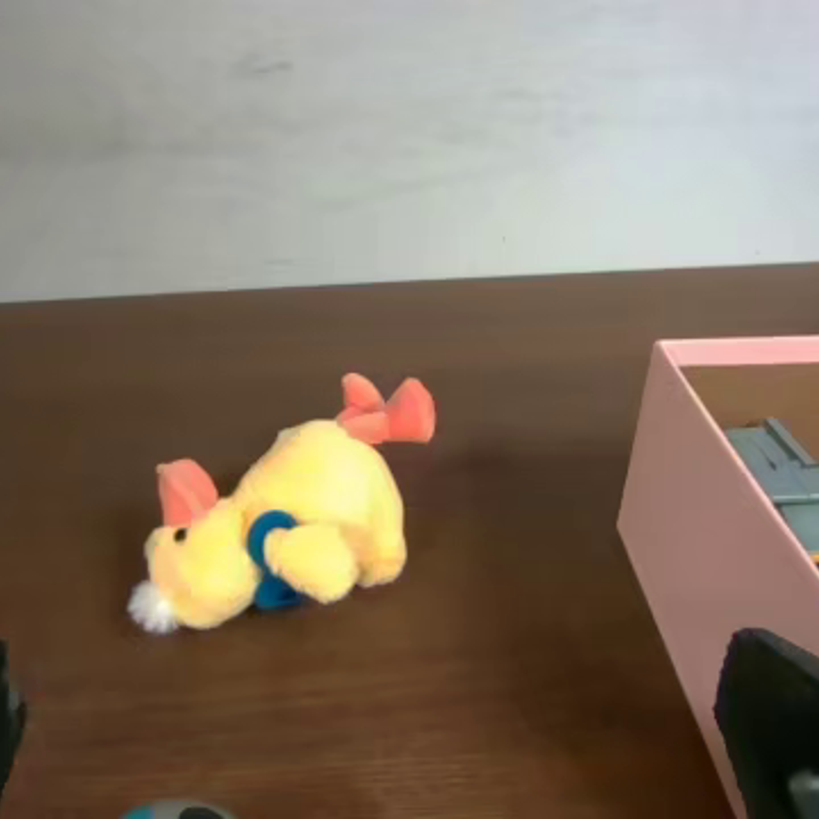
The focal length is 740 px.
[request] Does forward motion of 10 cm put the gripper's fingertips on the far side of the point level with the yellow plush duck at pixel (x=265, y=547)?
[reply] Nope.
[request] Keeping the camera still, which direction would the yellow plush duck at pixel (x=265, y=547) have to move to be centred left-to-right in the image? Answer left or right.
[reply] Right.
